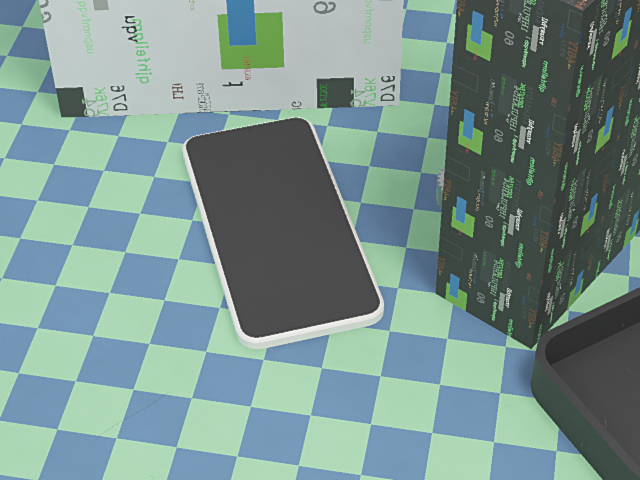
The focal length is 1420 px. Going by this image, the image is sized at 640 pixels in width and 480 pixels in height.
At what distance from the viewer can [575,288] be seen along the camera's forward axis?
2.379 feet

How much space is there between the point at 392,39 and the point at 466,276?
165 millimetres

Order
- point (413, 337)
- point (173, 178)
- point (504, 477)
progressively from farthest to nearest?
1. point (173, 178)
2. point (413, 337)
3. point (504, 477)

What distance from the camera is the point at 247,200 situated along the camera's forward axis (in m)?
0.778

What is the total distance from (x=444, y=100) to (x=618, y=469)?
28.4cm

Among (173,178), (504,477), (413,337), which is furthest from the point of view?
(173,178)

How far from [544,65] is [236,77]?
27.1 cm

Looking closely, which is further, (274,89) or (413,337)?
(274,89)

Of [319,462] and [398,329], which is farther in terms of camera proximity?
[398,329]

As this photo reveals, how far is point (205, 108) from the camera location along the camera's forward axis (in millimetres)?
838

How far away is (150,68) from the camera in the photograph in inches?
32.06

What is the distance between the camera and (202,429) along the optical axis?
0.683 m

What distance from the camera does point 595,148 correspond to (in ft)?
2.128

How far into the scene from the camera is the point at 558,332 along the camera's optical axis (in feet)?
2.256

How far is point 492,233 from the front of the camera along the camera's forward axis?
67.9 cm

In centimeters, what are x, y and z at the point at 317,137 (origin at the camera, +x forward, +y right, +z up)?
(81.5, -0.1, 5.9)

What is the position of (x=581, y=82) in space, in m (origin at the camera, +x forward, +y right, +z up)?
(0.595, 0.110, 0.066)

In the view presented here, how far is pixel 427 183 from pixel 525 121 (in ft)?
0.598

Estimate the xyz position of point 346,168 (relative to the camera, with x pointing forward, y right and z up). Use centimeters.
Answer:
(80.7, 1.5, 4.1)

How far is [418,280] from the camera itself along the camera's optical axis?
29.43 inches

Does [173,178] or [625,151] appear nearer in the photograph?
[625,151]

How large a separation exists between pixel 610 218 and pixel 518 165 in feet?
0.327

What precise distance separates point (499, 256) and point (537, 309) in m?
0.033
